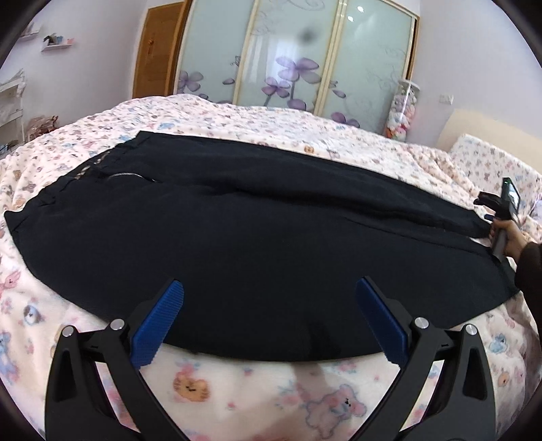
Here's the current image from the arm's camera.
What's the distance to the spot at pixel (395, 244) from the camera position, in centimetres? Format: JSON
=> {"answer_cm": 21.7}
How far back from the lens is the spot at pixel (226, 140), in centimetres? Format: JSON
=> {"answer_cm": 41.2}
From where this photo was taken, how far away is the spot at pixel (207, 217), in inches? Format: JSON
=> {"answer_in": 7.3}
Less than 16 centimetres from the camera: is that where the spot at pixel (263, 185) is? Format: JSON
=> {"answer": false}
